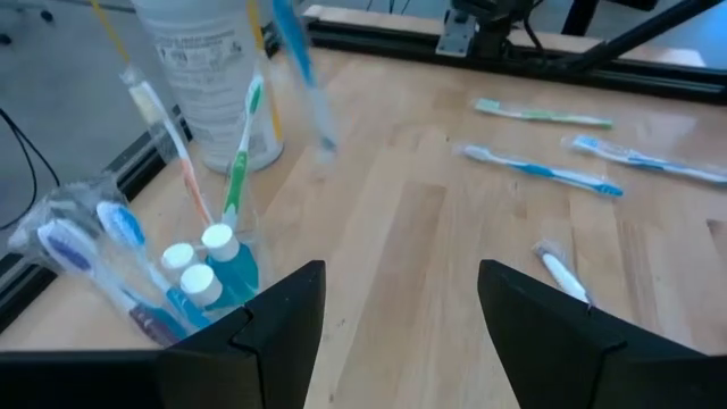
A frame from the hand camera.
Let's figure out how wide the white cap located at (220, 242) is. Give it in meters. 0.020 meters
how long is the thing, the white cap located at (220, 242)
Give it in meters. 0.029 meters
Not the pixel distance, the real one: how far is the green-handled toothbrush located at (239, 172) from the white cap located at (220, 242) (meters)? 0.063 meters
